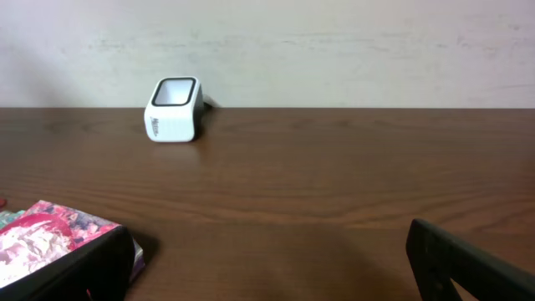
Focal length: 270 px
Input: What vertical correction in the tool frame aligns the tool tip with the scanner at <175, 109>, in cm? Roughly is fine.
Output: down by 6 cm
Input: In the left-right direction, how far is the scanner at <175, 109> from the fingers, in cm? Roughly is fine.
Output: left by 16 cm
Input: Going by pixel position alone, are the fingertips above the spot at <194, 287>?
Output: yes
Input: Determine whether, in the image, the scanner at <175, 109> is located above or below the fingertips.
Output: above
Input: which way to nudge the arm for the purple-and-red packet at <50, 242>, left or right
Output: left
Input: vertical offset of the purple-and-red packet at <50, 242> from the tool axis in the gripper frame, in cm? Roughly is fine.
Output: down by 9 cm
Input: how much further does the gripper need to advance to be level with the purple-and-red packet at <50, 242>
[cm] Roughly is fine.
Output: 10 cm
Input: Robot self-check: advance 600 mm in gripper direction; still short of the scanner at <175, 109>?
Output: no
